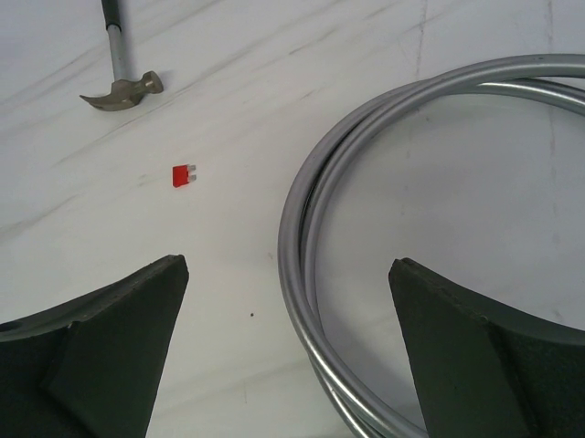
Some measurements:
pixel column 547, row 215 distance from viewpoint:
22.3 centimetres
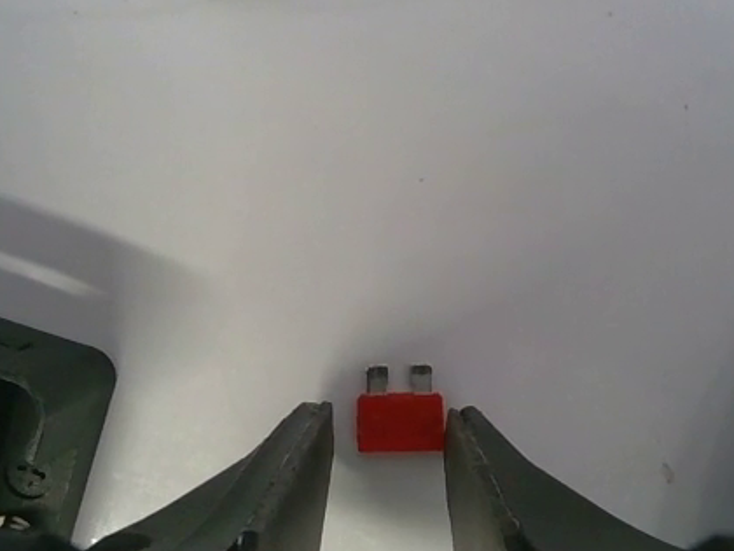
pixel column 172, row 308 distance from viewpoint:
15.1 centimetres
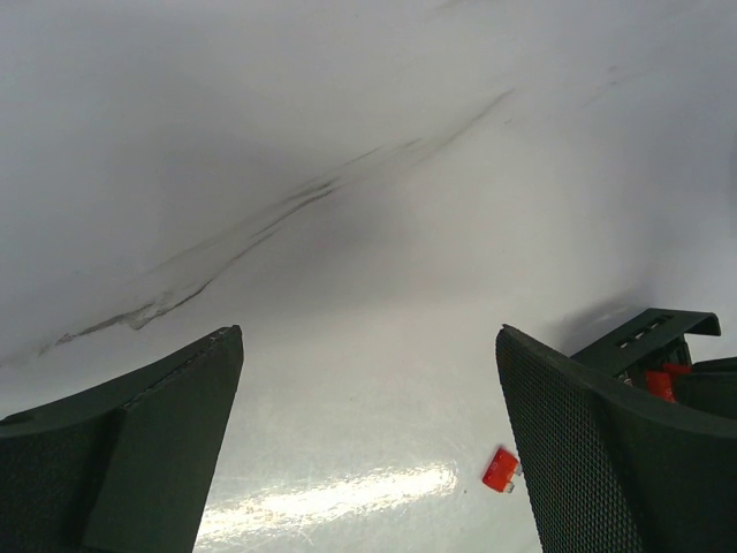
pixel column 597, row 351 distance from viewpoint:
23.1 centimetres
